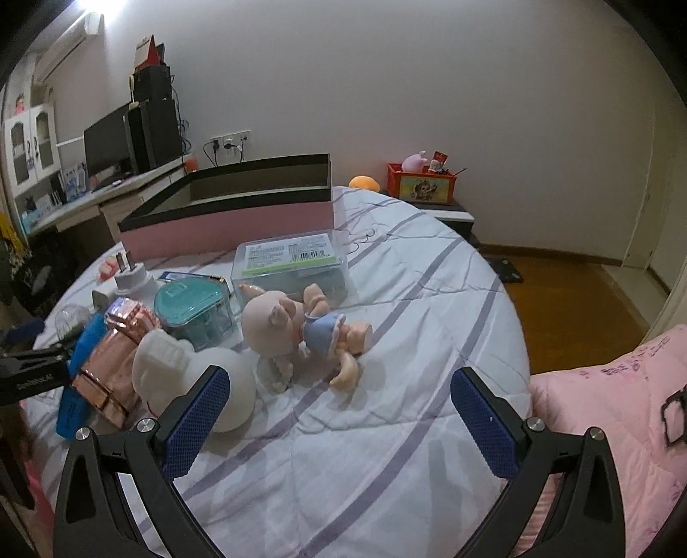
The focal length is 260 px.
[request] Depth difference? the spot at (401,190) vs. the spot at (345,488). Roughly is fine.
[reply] 1.06 m
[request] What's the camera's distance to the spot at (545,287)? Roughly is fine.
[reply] 1.30 m
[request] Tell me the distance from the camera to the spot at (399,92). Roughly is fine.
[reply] 1.01 m
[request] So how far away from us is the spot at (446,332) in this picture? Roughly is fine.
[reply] 0.17 m
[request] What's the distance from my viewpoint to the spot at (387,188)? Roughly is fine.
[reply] 1.34 m
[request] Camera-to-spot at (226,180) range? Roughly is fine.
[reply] 0.42 m
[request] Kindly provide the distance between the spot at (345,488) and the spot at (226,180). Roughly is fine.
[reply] 0.49 m
